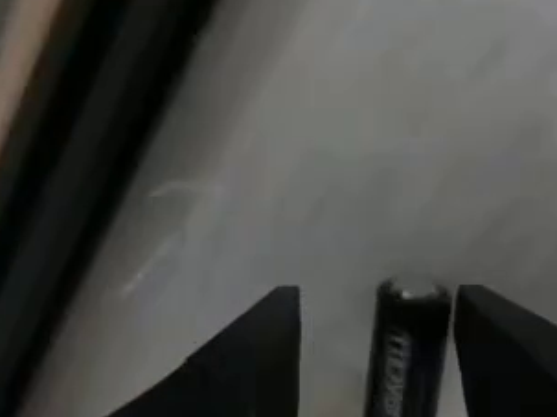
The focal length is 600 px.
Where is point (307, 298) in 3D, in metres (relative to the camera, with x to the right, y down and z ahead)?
(0.006, 0.018, 0.120)

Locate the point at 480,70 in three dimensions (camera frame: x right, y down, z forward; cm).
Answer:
(3.6, -2.4, 10.3)

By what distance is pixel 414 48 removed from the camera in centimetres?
10.5

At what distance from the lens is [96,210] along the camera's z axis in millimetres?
127

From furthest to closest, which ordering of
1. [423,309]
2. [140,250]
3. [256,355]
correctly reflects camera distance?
[140,250]
[423,309]
[256,355]

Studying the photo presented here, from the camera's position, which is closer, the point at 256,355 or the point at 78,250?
the point at 256,355

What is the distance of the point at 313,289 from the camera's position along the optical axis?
4.71 inches

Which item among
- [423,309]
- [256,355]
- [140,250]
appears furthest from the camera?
[140,250]

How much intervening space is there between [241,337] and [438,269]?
46mm

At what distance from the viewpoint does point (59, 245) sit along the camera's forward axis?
4.98 inches

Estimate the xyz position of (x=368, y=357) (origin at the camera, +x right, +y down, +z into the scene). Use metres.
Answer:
(0.018, 0.030, 0.119)

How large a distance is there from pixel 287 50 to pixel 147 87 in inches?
1.11

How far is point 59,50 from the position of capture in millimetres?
107

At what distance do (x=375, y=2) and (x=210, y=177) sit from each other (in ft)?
0.152

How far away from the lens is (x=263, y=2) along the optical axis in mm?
111

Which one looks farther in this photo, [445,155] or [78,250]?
[78,250]

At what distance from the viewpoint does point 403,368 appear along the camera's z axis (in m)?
0.104

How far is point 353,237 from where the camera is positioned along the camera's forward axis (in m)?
0.115

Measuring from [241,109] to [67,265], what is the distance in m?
0.052

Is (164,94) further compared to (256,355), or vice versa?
(164,94)

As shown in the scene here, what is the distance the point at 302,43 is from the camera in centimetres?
11.1
